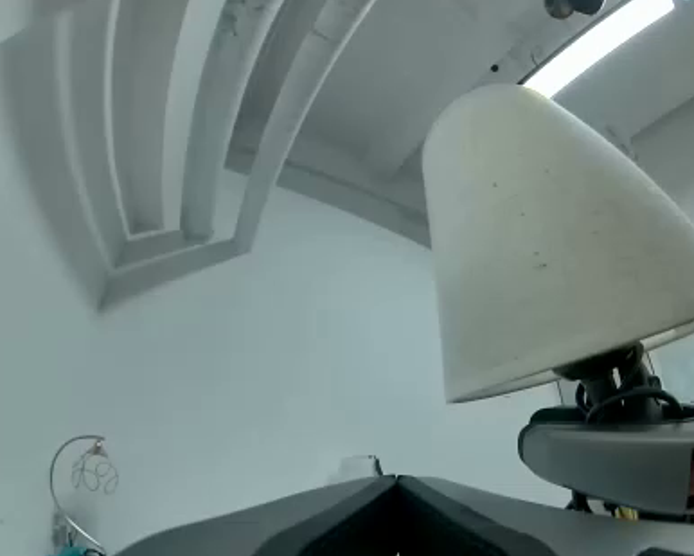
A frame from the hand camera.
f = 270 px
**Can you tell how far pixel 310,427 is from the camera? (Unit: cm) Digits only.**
97.6

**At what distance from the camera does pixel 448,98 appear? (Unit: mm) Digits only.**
1827

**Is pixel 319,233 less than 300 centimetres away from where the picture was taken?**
yep

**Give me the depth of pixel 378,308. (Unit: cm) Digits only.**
146.7

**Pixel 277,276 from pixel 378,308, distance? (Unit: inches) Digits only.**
21.5

